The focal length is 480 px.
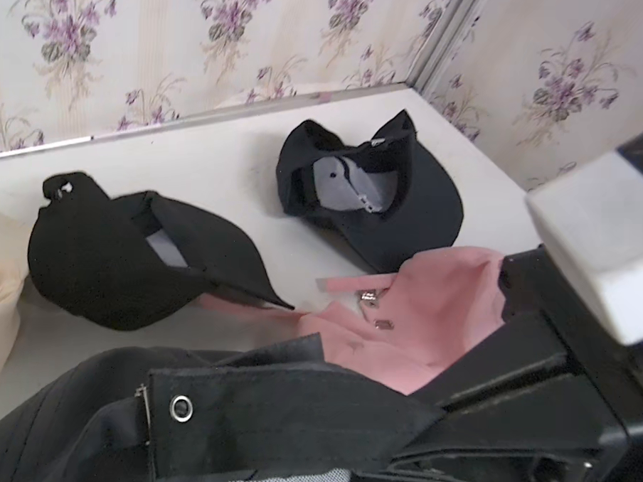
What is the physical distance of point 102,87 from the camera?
59.1 centimetres

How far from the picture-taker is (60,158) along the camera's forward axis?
0.550 meters

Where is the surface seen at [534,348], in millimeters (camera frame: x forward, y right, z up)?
(189, 68, -35)

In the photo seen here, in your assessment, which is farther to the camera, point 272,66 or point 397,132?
point 272,66

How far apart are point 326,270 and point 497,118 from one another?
507 mm

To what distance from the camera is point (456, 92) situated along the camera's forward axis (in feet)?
3.252

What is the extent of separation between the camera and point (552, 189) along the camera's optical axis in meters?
0.133

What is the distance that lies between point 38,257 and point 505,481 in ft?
1.099

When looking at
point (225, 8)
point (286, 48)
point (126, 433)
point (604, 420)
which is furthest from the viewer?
point (286, 48)

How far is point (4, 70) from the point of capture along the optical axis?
48.8cm

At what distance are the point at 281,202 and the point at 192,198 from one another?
0.111m

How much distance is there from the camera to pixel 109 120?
629mm

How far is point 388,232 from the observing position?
0.642 metres

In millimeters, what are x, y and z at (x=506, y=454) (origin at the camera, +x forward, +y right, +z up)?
(174, 56, -64)

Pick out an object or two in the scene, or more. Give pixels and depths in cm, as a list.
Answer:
- metal eyelet [182, 409]: 14.2 cm
- small metal buckle [141, 402]: 14.1 cm

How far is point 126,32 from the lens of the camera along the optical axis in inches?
22.46

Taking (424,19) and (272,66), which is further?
(424,19)

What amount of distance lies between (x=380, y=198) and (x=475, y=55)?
396 mm
